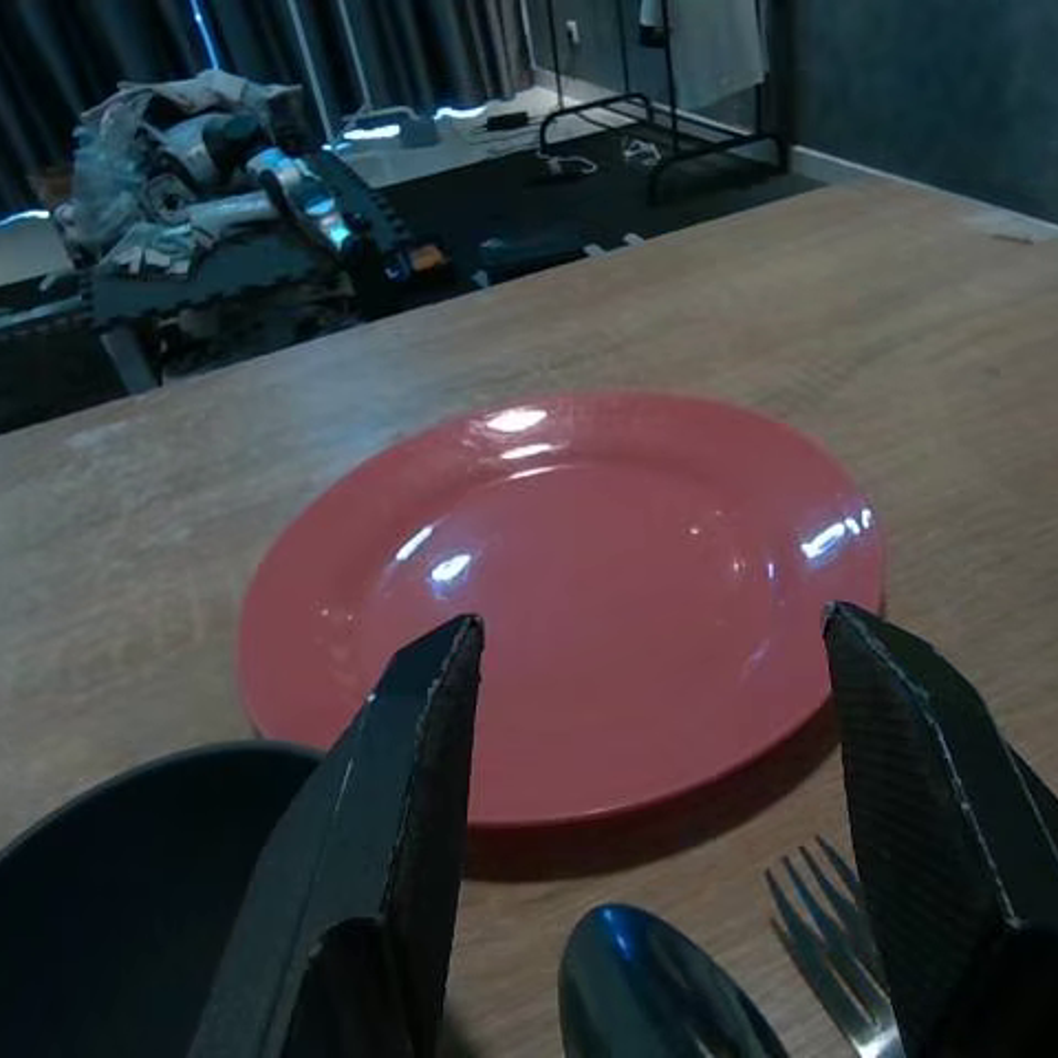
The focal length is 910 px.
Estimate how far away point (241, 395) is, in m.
0.46
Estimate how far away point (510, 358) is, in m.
0.44
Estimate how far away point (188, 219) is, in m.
1.62
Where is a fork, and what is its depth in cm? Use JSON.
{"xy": [834, 953], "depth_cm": 18.9}
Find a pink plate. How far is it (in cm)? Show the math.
Pixel: (649, 549)
Edge pixels: (240, 680), (878, 541)
Size in pixels = sqrt((878 - 240)**2 + (680 - 541)**2) = 653 px
Real size ~ 19.6 cm
Distance = focal length * real size / size in pixels = 910 * 19.6 / 653 = 27.3 cm
